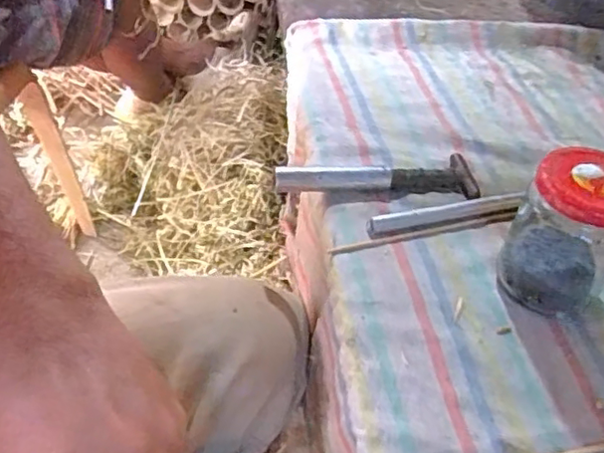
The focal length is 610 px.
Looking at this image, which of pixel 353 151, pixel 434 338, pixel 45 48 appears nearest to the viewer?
pixel 434 338

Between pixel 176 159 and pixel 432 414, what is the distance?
0.851 meters

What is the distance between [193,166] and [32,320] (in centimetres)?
85.9

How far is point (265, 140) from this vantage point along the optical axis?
1.081 metres

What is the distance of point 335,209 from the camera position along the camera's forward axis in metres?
0.465

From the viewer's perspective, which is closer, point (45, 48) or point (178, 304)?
point (178, 304)

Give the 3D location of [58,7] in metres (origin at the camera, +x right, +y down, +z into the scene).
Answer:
(-0.342, -0.306, 0.869)

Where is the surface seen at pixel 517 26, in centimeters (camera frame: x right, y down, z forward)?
(22.7, -21.0, 66.9)

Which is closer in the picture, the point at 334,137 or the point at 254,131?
the point at 334,137

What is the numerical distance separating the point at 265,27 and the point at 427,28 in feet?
3.073

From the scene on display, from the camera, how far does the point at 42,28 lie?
0.840 meters

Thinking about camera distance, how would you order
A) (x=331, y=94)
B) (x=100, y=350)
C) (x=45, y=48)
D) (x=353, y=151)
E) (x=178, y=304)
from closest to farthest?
(x=100, y=350)
(x=178, y=304)
(x=353, y=151)
(x=331, y=94)
(x=45, y=48)

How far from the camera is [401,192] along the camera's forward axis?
1.576 feet

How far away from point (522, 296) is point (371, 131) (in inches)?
8.07

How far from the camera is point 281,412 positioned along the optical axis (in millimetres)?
466

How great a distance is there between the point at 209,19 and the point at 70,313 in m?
1.511

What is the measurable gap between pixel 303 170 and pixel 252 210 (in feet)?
1.891

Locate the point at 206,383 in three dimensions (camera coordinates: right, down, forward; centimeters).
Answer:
(-6.5, 10.6, 40.7)

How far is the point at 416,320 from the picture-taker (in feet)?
1.290

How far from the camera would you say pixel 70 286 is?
26.5cm

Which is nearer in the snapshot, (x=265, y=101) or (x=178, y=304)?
(x=178, y=304)

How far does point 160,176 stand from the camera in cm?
112.9

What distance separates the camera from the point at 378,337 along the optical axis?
38.1 cm
